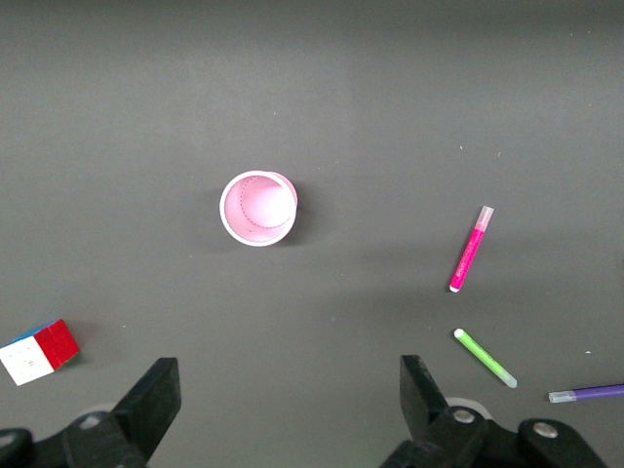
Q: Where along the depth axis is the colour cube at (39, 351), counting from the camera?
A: 52.5 centimetres
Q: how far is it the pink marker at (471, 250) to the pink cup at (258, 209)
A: 31.3 centimetres
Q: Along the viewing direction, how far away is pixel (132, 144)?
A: 52.6 centimetres
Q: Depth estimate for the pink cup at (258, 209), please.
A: 54.2 centimetres
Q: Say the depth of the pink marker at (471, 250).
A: 54.6 centimetres
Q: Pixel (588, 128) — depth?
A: 52.0 centimetres
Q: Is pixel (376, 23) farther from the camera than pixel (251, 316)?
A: no
